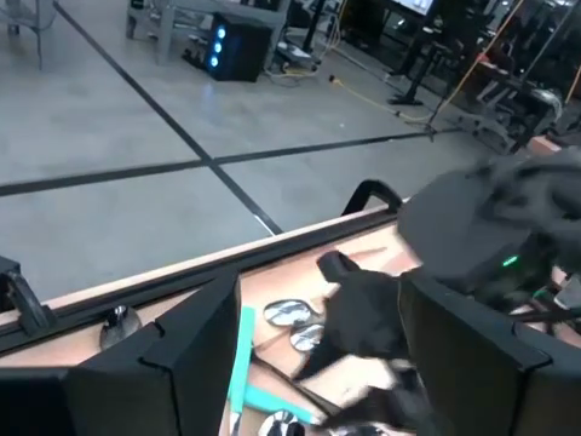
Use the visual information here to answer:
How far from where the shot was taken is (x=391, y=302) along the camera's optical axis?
240mm

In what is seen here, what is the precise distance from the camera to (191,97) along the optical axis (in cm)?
286.3

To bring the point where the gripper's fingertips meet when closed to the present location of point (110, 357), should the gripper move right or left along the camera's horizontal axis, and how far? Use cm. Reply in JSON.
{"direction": "left", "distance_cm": 3.7}

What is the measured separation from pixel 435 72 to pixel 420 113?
2.070ft

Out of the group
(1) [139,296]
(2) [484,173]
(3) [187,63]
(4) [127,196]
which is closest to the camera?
(2) [484,173]

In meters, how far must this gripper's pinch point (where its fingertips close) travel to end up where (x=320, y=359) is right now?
0.239

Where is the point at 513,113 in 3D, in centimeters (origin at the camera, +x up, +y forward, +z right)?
(116.0, 436.2, 247.5)

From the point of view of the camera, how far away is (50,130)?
1983mm

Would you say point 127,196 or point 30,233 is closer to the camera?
point 30,233

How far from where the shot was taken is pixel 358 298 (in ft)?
0.832

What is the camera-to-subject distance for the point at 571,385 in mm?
51

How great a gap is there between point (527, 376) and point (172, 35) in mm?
3626

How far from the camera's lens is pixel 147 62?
3.078 metres

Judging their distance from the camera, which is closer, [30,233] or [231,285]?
[231,285]

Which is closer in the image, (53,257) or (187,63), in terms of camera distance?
(53,257)

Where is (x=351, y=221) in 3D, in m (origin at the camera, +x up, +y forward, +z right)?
(-0.005, 0.667, 0.103)

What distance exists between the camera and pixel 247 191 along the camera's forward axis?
2157 mm

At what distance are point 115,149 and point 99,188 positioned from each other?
363 mm

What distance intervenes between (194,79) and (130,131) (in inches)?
43.77

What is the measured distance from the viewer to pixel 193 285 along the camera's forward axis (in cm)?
44.8

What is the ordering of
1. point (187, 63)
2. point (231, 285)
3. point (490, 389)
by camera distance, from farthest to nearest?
1. point (187, 63)
2. point (231, 285)
3. point (490, 389)

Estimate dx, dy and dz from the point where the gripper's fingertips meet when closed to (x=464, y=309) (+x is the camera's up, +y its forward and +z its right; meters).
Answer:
(0.001, -0.029, 0.027)

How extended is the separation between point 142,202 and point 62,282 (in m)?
0.555

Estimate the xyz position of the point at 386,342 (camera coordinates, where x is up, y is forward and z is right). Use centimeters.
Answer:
(-7.3, 22.9, 5.6)

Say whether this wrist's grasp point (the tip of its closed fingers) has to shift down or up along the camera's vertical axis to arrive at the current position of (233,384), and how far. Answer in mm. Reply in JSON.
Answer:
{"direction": "down", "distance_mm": 134}

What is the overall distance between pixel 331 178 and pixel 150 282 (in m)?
2.262

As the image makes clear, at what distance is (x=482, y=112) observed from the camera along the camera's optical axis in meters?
4.579
